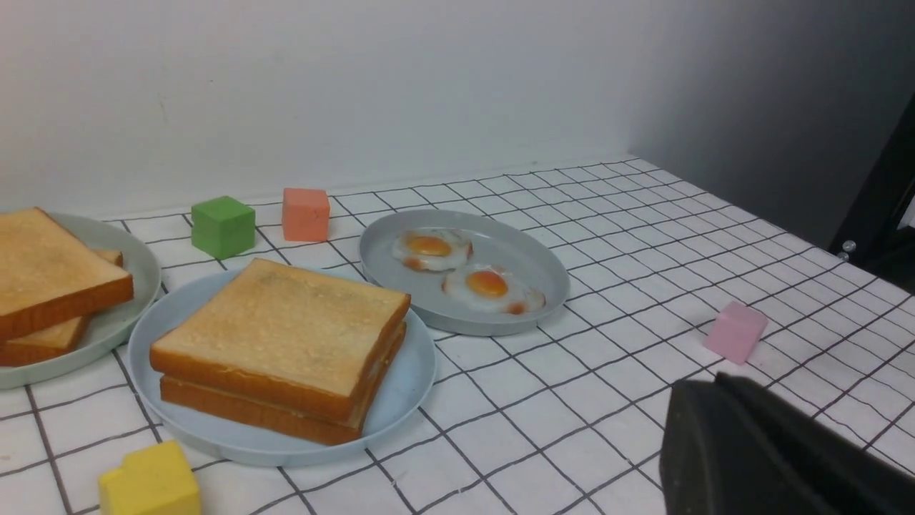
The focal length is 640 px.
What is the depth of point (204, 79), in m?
0.542
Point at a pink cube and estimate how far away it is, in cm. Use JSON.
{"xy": [735, 333], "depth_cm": 53.3}
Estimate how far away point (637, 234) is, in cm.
73.7
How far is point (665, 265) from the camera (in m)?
0.678
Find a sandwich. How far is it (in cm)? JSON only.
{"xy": [286, 330], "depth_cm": 38.5}
